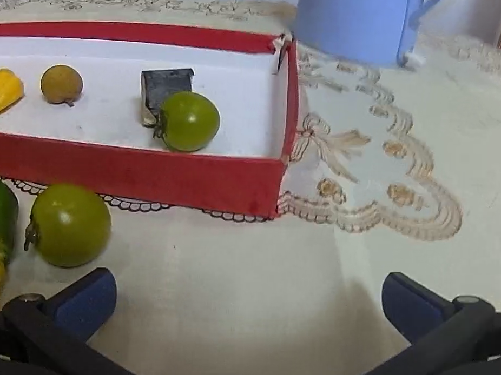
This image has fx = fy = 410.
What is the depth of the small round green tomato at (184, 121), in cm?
23.2
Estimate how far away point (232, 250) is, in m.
0.18
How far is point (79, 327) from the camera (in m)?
0.10
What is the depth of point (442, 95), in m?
0.38
